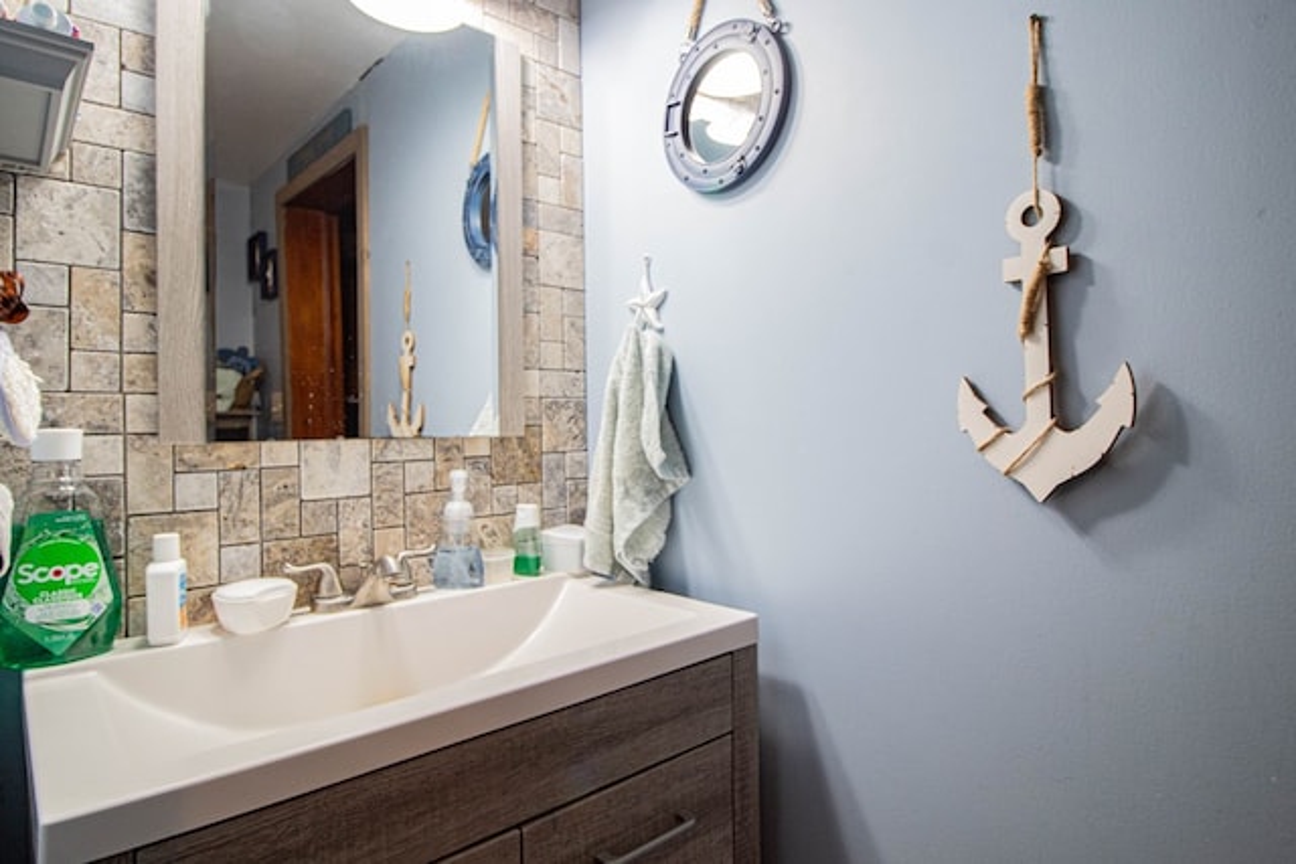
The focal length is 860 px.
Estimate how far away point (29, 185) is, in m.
1.03
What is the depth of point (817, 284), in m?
1.21
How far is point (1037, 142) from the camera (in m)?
0.98
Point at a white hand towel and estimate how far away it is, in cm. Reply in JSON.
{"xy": [634, 462], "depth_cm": 136.6}
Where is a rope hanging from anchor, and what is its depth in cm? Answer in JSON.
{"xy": [1037, 152], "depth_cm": 98.7}
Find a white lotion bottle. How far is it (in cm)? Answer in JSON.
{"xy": [167, 591], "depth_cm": 105.0}
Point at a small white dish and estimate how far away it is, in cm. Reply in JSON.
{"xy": [254, 603], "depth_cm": 108.8}
